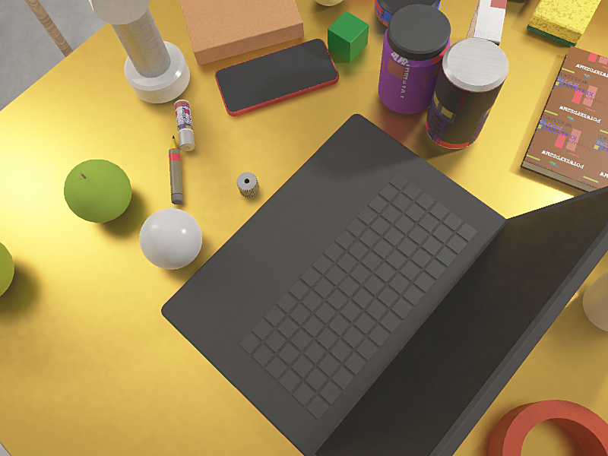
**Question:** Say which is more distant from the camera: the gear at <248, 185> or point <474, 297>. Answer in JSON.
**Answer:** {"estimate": "gear at <248, 185>"}

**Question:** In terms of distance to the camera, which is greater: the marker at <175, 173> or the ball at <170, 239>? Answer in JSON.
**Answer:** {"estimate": "marker"}

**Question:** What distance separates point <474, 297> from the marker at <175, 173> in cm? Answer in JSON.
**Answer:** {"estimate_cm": 36.5}

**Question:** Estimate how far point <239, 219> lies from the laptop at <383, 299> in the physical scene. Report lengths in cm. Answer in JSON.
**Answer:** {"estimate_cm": 19.0}

